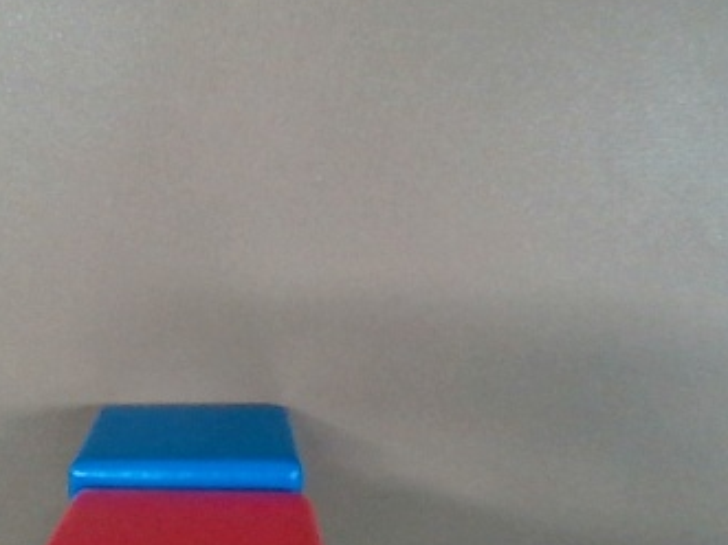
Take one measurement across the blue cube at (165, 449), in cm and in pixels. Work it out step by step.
Physical size ≈ 4.7 cm
Endpoints: (79, 452), (296, 446)
Size in the image = √((296 − 79)² + (452 − 446)²) = 217 px
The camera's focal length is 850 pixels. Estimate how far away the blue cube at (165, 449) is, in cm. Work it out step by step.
Distance = focal length × physical size ÷ size in the image = 850 × 4.7 ÷ 217 = 18.4 cm
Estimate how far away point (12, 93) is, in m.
0.208
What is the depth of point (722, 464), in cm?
22.8
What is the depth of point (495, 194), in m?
0.216
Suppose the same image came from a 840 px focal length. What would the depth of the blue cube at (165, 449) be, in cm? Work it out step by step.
Distance = focal length × physical size ÷ size in the image = 840 × 4.7 ÷ 217 = 18.2 cm
